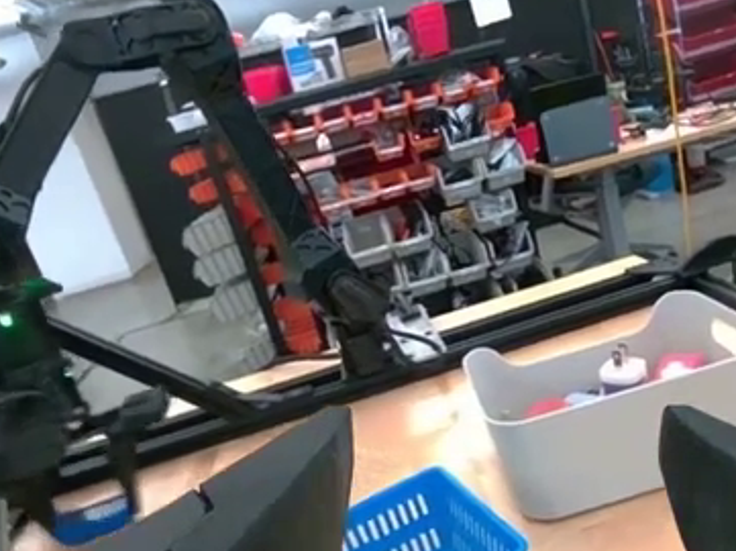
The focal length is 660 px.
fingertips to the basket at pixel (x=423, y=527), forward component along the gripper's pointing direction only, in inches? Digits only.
10.0
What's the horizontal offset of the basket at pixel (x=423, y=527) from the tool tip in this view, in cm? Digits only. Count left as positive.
+2.2
